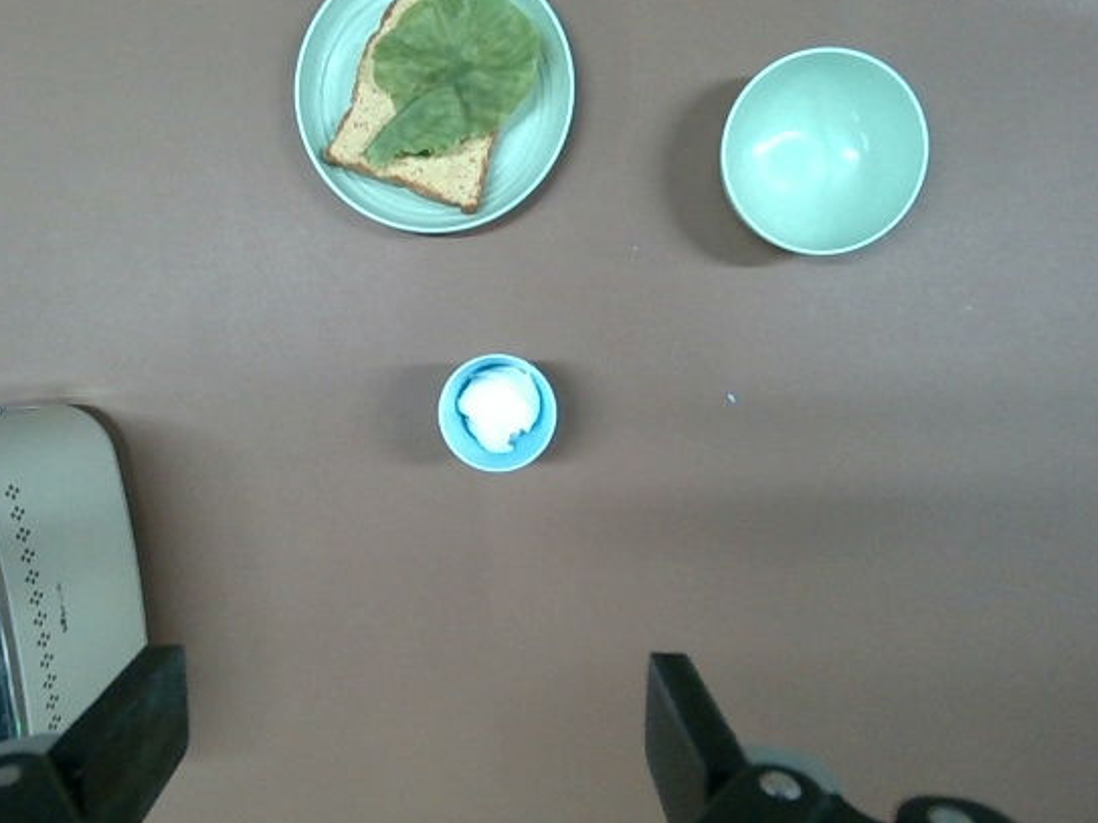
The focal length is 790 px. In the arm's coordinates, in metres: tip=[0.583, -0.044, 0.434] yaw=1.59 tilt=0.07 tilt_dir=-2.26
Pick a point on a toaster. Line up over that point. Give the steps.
Toaster: pixel (57, 553)
Spot straight below the gripper: (480, 467)
Offset right in the picture ~ -0.275 m
Offset up in the picture ~ -0.048 m
Picture right, in the arm's axes = (cos(yaw), sin(yaw)) = (cos(1.59), sin(1.59)) = (-0.019, 1.000)
Picture up, in the arm's axes = (-sin(yaw), cos(yaw)) = (-1.000, -0.019)
Move = offset right * picture right + offset up * picture up = -0.275 * (-0.019, 1.000) + (-0.048) * (-1.000, -0.019) = (0.053, -0.274) m
New position = tip + move = (0.583, -0.044) + (0.053, -0.274) = (0.636, -0.318) m
Distance to move = sqrt(0.053**2 + (-0.274)**2) = 0.279 m
Lined up to begin with (within 0.02 m)? 0.279 >= 0.02, so no
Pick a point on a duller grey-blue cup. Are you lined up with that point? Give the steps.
Duller grey-blue cup: pixel (498, 411)
Spot straight below the gripper: (480, 467)
Offset right in the picture ~ 0.012 m
Offset up in the picture ~ 0.035 m
Picture right, in the arm's axes = (cos(yaw), sin(yaw)) = (cos(1.59), sin(1.59)) = (-0.019, 1.000)
Picture up, in the arm's axes = (-sin(yaw), cos(yaw)) = (-1.000, -0.019)
Move = offset right * picture right + offset up * picture up = 0.012 * (-0.019, 1.000) + 0.035 * (-1.000, -0.019) = (-0.035, 0.011) m
New position = tip + move = (0.583, -0.044) + (-0.035, 0.011) = (0.548, -0.033) m
Distance to move = sqrt((-0.035)**2 + 0.011**2) = 0.037 m
Lined up (within 0.02 m)? 0.037 >= 0.02, so no
